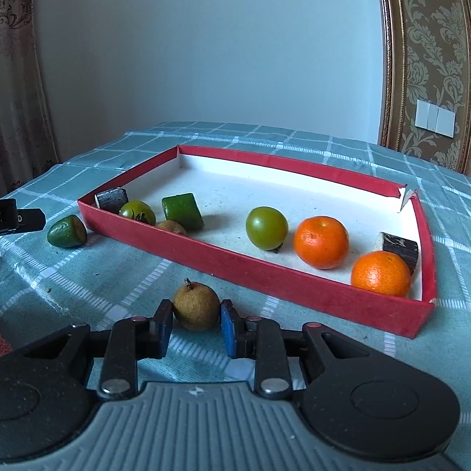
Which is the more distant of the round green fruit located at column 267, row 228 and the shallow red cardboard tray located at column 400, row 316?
The round green fruit.
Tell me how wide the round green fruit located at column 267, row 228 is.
About 3.5 centimeters.
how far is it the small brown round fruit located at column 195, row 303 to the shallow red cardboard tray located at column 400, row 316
About 12.9 centimeters.
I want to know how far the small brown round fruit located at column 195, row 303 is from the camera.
About 13.3 centimeters.
